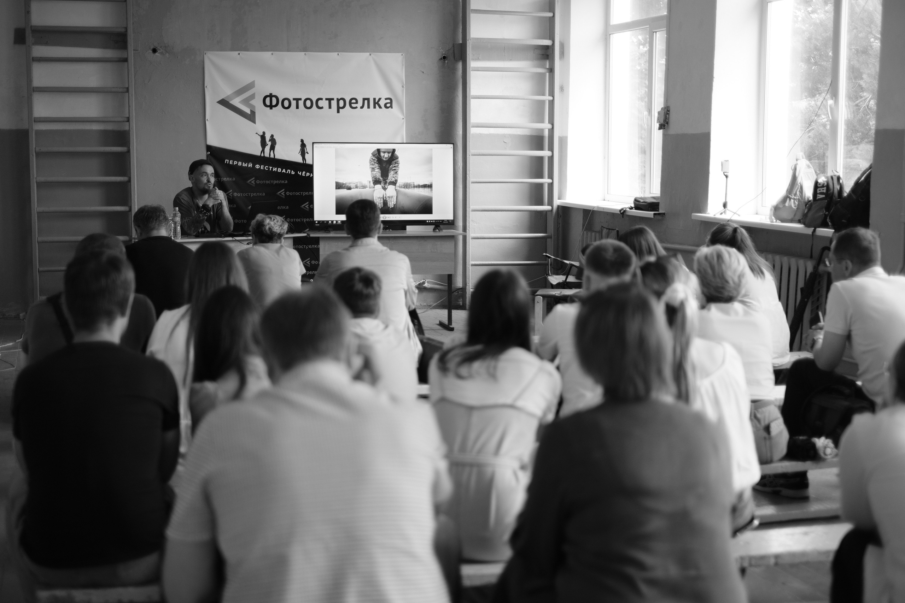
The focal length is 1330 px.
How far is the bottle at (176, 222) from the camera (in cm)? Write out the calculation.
Endpoints: (176, 207), (176, 240)
Physical size ≈ 24.0 cm
Size in pixels = 240 − 207 = 33 px
Distance from the camera = focal length × physical size ÷ size in pixels = 1330 × 24.0 ÷ 33 = 967.3 cm
